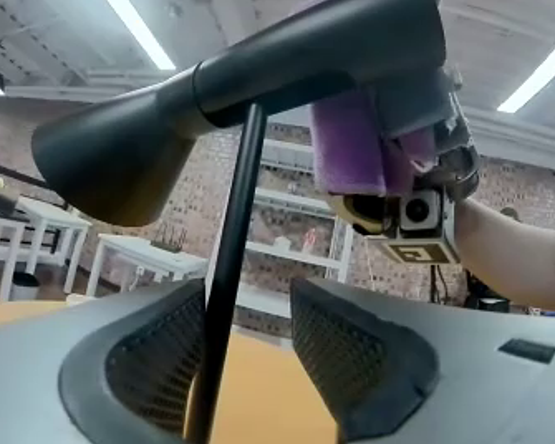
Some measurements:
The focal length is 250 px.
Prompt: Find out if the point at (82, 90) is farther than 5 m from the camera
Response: no

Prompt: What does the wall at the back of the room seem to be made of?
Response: Brick

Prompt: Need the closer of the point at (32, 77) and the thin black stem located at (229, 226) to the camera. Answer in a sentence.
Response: Of the point at (32, 77) and the thin black stem located at (229, 226), the camera is closer to the thin black stem located at (229, 226).

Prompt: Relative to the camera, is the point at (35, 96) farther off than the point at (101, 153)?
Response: yes

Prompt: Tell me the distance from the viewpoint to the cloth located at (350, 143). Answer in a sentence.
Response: The cloth located at (350, 143) is at a depth of 0.12 m.

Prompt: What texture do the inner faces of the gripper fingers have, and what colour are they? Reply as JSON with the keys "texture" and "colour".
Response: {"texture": "grid-like, bumpy", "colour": "black"}

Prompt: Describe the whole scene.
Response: A black lamp with a cone-shaped shade and a slim stem stands between the two gripper fingers. To the right, a bare arm reaches in beside a device with a small camera and some purple material. Behind them is a room with white tables, white shelves and bright strip lights on the ceiling.

